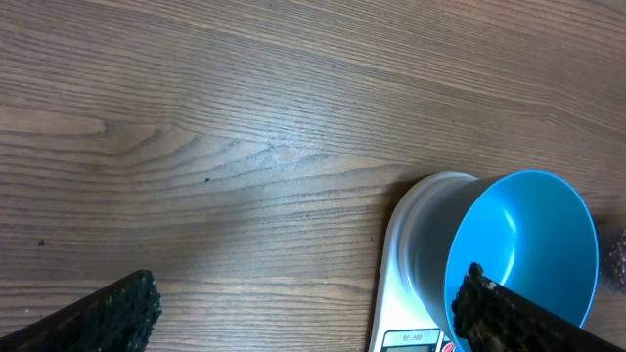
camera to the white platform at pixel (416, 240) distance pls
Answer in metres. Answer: 0.276
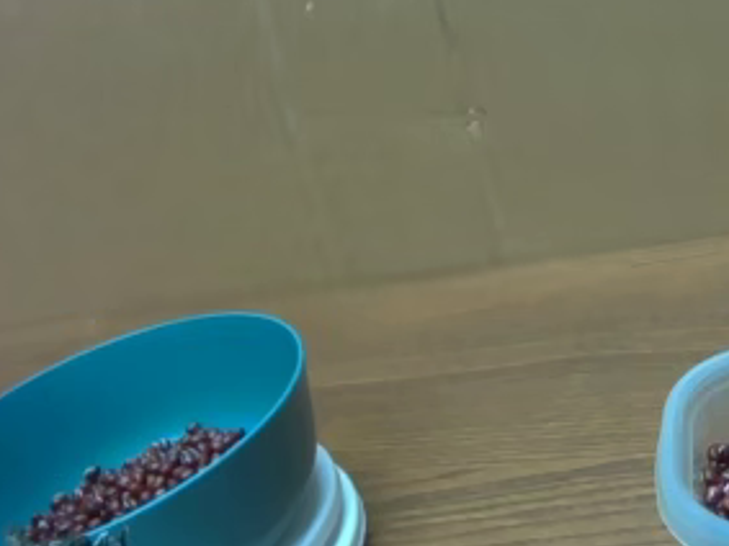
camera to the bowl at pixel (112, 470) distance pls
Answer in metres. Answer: 0.440
